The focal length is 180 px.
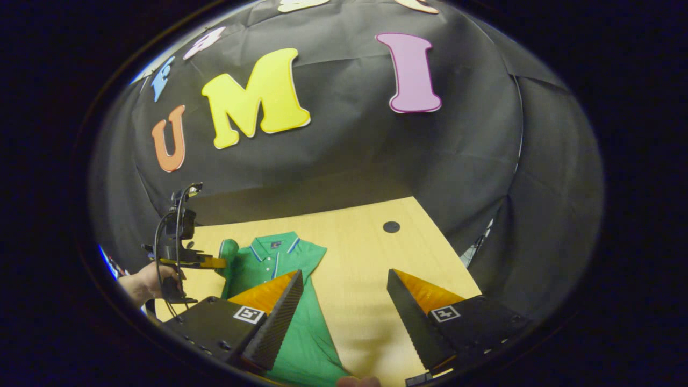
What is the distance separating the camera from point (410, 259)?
1.316 feet

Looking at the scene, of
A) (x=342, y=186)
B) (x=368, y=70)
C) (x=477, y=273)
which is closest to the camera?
(x=368, y=70)

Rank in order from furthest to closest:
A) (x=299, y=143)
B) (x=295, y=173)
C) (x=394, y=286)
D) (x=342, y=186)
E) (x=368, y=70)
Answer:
(x=342, y=186), (x=295, y=173), (x=299, y=143), (x=368, y=70), (x=394, y=286)

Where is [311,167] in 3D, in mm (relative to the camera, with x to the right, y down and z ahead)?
(-98, -103, 496)

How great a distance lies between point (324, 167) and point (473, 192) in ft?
1.789

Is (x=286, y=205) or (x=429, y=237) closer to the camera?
(x=429, y=237)

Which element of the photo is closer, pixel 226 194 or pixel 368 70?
pixel 368 70

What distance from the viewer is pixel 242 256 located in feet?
1.505

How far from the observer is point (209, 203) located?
54.4cm

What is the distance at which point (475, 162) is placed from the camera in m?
0.462

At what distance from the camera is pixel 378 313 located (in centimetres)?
28.2

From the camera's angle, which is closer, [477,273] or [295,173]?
[295,173]

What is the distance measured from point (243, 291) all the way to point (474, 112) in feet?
2.976

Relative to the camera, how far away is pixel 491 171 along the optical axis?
449 mm

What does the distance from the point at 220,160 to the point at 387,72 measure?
0.587 m

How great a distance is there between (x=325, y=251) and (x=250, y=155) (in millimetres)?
394

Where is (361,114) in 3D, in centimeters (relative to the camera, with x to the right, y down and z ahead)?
(4.3, -24.6, 39.8)

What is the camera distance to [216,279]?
0.362 meters

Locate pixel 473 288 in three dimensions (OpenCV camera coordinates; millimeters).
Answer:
(305, 244, 267)

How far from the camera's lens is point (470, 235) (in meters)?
0.637

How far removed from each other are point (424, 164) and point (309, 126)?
1.277ft

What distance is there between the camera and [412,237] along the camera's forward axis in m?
0.471

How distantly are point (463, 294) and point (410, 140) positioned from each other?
0.493 meters
